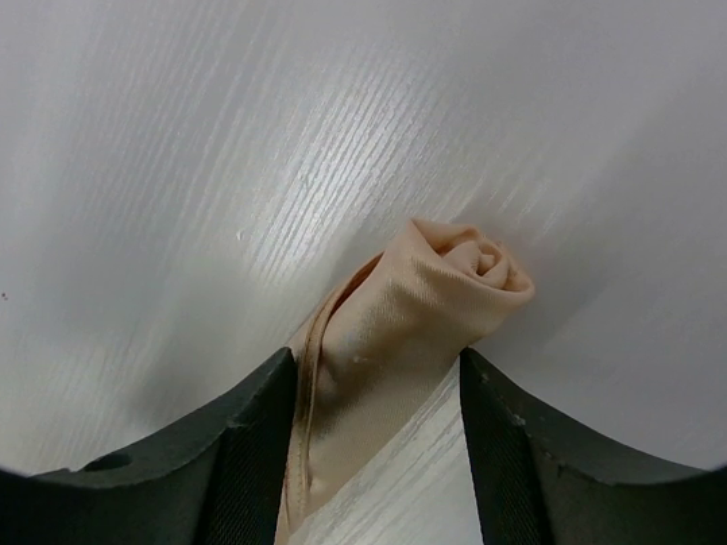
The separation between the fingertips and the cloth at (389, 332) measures 0.7 inches.
